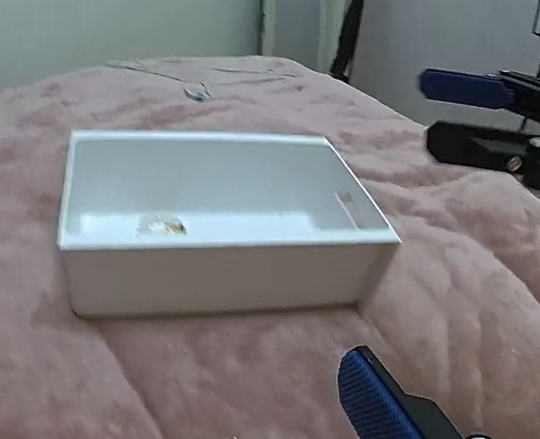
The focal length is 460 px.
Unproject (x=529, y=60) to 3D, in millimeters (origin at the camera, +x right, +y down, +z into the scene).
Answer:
(1054, -597, 1490)

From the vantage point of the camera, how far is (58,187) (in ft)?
1.647

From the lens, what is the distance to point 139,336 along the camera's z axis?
366mm

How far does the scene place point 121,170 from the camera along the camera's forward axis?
18.16 inches

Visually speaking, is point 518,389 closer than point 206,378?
No

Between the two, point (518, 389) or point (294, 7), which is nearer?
point (518, 389)

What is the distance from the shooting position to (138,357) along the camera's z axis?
350mm

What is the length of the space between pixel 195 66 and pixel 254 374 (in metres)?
0.728

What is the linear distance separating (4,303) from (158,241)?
15.2 cm

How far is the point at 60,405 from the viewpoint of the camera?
280 mm

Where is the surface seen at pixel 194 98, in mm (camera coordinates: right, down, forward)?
(-124, -208, 751)

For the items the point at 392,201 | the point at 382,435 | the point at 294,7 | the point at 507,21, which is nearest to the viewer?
the point at 382,435

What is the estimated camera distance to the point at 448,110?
1.845 m

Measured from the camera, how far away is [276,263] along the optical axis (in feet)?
1.245

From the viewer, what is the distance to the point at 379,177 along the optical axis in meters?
0.655

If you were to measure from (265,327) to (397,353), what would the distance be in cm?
13.3

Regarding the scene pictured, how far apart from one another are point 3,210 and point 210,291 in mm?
257

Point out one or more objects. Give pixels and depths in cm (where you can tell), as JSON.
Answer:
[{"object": "wire hanger", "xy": [194, 95]}, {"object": "white tray", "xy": [212, 288], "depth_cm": 38.3}]
